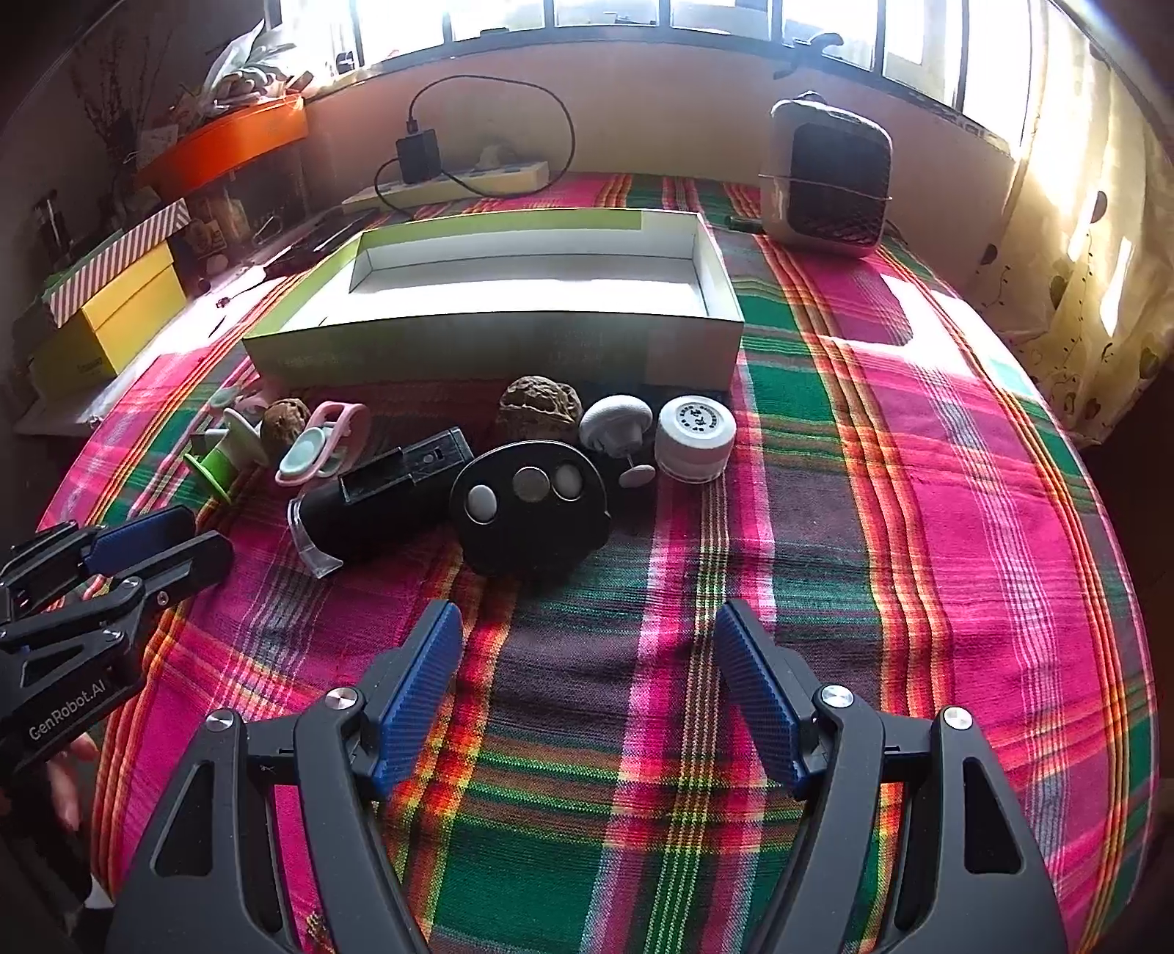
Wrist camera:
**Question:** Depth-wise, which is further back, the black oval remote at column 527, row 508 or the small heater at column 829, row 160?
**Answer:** The small heater

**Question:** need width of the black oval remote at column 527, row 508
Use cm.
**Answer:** 4.5 cm

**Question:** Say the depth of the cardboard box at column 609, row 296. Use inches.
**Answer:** 9.3 in

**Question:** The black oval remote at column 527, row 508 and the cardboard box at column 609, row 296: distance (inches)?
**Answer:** 6.3 in

